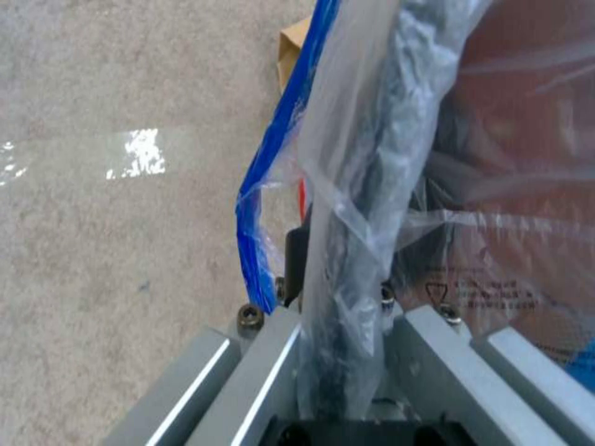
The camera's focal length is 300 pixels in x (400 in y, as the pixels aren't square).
Query: Compute the norm of the vector from the spot at pixel 480,426 to the spot at pixel 185,401. Answer in metres.
Result: approximately 0.063 m
Query: Is the camera more than 0.1 m away from the spot at pixel 185,401? Answer yes or no.
Result: no
Query: please estimate depth for the spot at pixel 480,426
Answer in metres.
Result: approximately 0.062 m
